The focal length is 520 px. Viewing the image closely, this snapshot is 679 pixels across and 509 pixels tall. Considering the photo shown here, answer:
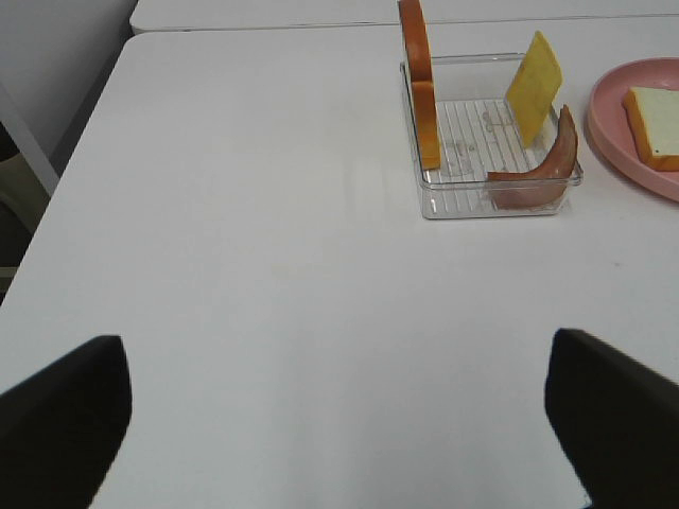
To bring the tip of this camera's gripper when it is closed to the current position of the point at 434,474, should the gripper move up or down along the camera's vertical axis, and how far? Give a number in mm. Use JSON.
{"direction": "down", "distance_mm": 122}

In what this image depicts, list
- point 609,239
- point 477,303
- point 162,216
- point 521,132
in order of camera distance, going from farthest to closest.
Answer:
1. point 521,132
2. point 162,216
3. point 609,239
4. point 477,303

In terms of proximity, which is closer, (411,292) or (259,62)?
(411,292)

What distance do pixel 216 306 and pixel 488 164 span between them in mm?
292

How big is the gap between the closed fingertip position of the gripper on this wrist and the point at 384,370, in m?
0.270

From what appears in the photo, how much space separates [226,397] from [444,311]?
0.574ft

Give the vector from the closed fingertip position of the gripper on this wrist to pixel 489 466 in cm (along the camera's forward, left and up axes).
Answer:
(21.5, -9.7, -11.7)

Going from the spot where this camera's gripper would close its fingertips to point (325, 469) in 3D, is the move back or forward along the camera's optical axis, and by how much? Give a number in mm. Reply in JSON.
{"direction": "forward", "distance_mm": 216}

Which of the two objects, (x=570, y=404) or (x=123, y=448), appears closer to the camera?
(x=570, y=404)

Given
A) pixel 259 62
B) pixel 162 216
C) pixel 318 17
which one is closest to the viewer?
pixel 162 216

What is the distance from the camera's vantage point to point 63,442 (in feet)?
0.308

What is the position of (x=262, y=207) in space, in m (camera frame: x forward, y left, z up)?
(0.488, 0.070, 0.022)

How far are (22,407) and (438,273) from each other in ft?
1.228

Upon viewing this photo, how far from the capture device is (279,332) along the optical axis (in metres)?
0.402

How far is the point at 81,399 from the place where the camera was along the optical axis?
99 millimetres

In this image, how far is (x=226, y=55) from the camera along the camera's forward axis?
656 millimetres

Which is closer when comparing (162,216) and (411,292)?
(411,292)

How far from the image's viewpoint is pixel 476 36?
0.669m

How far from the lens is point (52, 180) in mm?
618

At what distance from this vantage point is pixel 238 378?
0.379 metres

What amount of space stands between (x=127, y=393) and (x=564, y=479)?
0.305 metres

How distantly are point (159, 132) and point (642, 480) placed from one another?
55.3cm

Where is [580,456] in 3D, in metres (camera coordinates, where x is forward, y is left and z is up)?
(0.108, -0.050, -0.046)

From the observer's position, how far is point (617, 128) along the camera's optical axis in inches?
21.21

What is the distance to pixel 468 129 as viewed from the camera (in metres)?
0.551

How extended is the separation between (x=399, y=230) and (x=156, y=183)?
9.49 inches

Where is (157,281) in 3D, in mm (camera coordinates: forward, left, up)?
(437, 150, -42)
